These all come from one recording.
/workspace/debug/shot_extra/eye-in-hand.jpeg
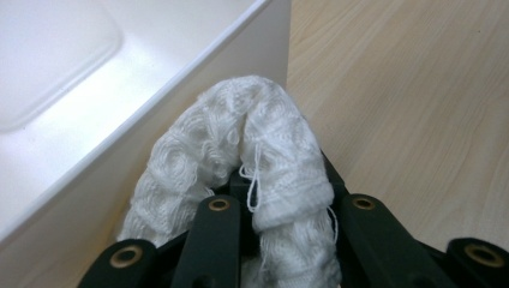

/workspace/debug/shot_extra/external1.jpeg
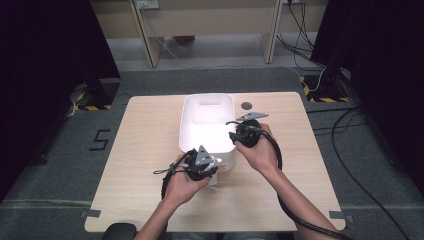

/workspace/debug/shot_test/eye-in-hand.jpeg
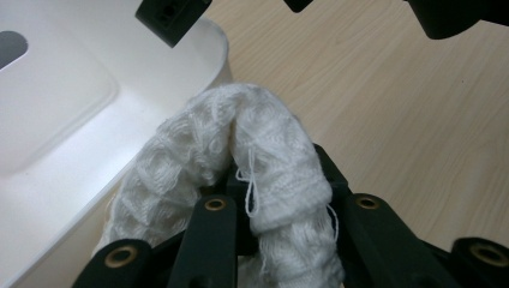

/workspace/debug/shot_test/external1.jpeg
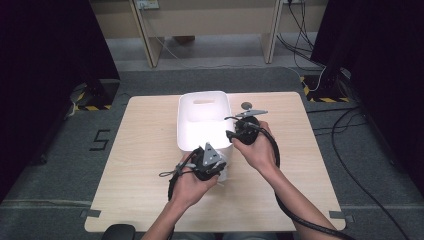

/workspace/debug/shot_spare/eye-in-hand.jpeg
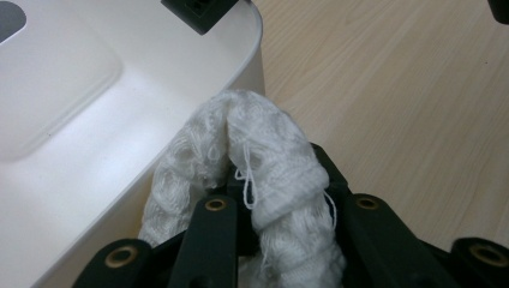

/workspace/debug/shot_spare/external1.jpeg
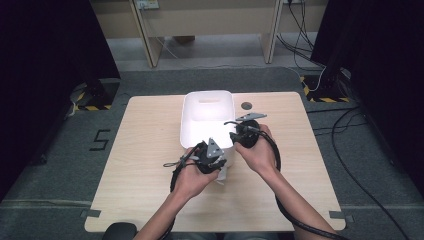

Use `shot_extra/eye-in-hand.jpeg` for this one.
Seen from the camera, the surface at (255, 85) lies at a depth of 8.5 centimeters.
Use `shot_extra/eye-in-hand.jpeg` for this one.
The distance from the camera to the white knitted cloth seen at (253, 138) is 8.0 centimeters.
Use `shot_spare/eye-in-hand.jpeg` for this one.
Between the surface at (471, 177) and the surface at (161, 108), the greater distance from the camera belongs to the surface at (161, 108).
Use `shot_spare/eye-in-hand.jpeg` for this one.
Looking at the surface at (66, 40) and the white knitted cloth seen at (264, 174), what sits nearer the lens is the white knitted cloth seen at (264, 174).
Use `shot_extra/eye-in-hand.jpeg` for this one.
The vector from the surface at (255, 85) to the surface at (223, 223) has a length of 4.5 centimeters.
